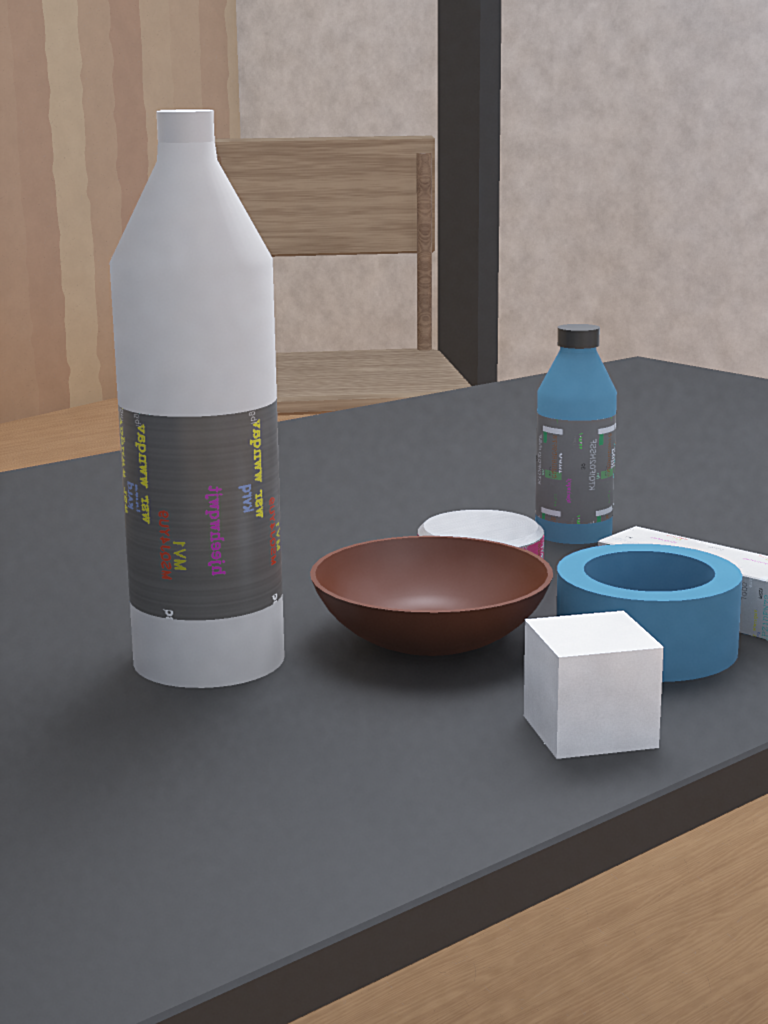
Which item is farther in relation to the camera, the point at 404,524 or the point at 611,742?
the point at 404,524

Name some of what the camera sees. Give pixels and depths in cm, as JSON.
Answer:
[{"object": "bottle", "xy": [198, 421], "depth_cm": 81.1}, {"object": "bowl", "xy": [431, 586], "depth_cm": 97.3}]

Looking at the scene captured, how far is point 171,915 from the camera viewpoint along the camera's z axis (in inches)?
24.54

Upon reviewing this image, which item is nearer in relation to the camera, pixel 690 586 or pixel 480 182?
pixel 690 586

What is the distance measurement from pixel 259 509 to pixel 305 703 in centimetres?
10.9

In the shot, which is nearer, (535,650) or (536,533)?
(535,650)

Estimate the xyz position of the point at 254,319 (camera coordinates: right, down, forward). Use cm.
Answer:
(-6.9, -10.3, 81.4)

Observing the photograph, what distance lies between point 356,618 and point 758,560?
25.9 cm

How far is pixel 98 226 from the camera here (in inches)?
179.40

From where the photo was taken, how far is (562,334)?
3.551ft

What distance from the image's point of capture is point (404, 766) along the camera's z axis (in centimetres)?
75.4

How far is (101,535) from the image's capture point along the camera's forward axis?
1137mm

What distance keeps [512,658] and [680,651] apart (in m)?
0.099

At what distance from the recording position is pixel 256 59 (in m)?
4.854

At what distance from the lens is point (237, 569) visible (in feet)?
2.757

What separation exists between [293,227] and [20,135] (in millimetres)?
1810

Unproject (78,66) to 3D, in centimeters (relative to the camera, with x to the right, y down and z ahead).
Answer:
(-88.1, -128.4, 440.0)

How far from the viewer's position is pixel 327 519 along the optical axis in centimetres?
117.1
